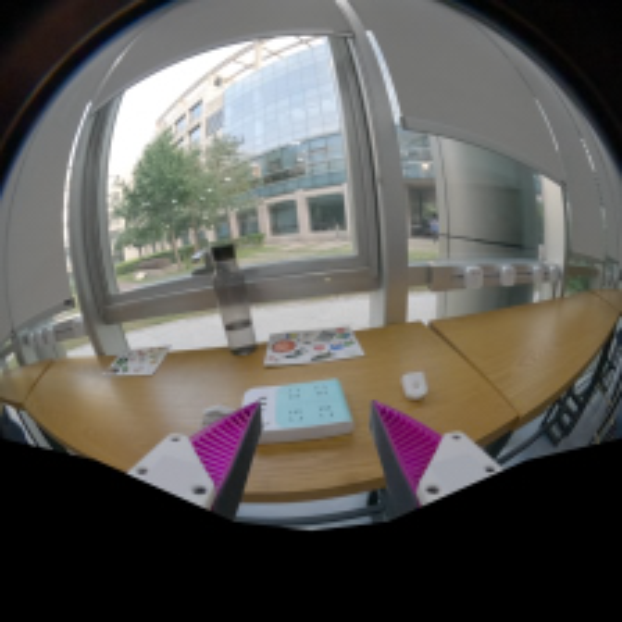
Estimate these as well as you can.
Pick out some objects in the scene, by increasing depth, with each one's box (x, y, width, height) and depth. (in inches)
- white and blue power strip: [242, 378, 111, 66], 12.7 in
- transparent grey water bottle: [211, 244, 44, 111], 19.1 in
- sticker sheet: [106, 347, 63, 28], 20.7 in
- sticker sheet: [264, 328, 100, 39], 21.9 in
- green tree: [114, 131, 83, 138], 22.1 in

